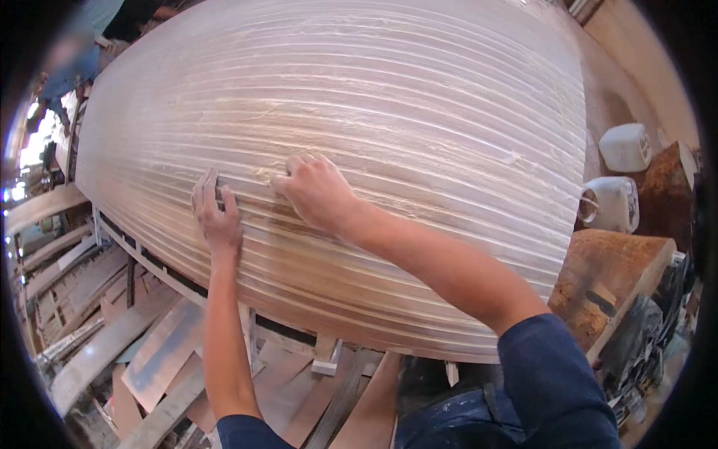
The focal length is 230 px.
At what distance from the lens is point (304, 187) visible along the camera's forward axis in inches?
10.27

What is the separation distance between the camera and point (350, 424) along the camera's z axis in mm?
677

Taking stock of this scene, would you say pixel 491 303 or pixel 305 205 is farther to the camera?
pixel 305 205

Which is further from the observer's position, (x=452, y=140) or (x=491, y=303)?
(x=452, y=140)

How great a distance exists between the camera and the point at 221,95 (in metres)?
0.331

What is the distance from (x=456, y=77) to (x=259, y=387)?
1526 millimetres

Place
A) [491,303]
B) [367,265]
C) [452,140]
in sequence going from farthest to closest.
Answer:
[367,265], [452,140], [491,303]

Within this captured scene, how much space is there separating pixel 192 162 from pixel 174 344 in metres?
1.419

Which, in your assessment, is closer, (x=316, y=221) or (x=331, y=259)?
(x=316, y=221)

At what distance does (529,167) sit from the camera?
28.4cm

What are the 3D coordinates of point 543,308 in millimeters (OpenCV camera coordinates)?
(211, 95, 188)

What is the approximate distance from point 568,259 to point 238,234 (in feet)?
3.612

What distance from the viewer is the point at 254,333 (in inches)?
18.14

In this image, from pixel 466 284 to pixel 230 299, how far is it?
329mm

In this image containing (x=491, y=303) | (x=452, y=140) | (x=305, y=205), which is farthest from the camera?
(x=452, y=140)

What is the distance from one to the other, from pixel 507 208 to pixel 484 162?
7.9 centimetres

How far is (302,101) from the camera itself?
0.316 m

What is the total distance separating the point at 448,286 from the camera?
22.9 centimetres

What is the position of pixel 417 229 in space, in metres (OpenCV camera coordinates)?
(0.063, 0.004, 0.247)

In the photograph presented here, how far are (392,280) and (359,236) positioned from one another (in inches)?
4.75

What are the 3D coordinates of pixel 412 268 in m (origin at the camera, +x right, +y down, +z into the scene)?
(0.058, 0.047, 0.245)

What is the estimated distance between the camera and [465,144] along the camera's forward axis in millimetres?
296

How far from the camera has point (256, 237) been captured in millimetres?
365
